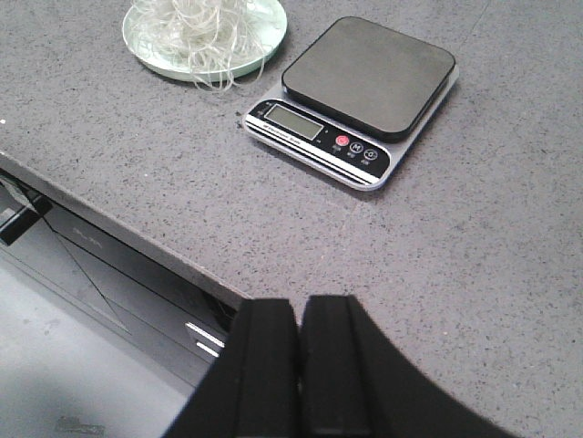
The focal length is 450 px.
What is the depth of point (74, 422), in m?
1.086
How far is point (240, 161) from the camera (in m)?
0.418
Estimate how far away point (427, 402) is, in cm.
7.1
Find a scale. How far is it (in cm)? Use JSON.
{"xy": [352, 102], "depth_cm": 41.6}
